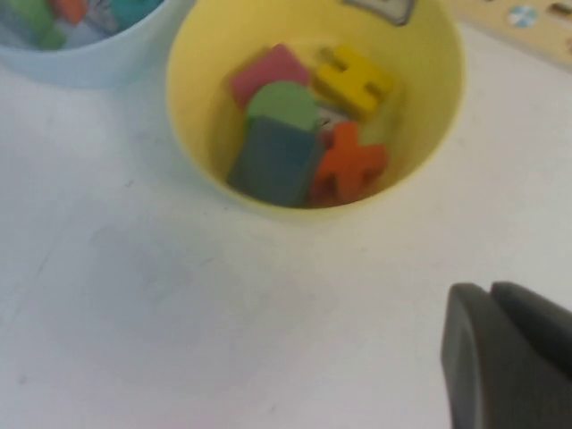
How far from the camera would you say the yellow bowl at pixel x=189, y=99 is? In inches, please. Approximately 10.0 in.
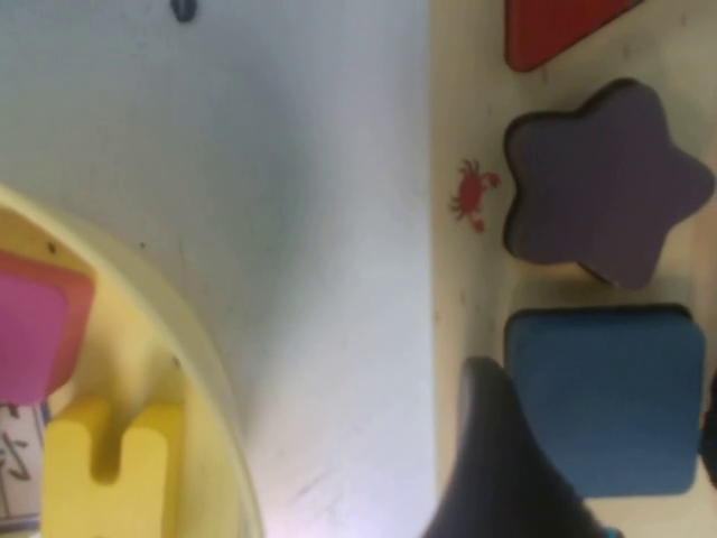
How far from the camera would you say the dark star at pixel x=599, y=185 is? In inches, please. Approximately 4.7 in.
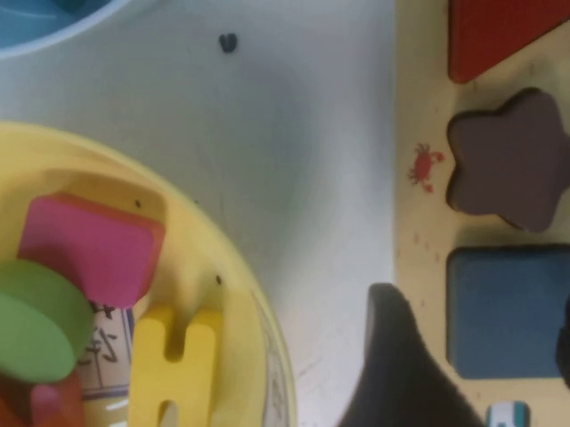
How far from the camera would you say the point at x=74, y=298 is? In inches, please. Approximately 5.4 in.
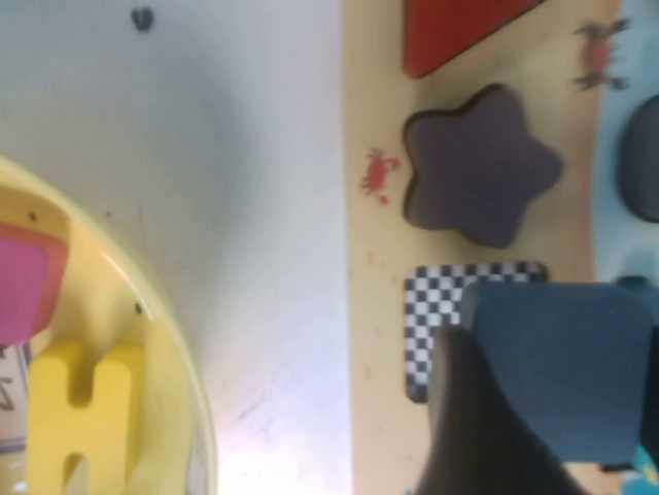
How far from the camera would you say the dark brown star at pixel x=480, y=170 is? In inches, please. Approximately 5.5 in.
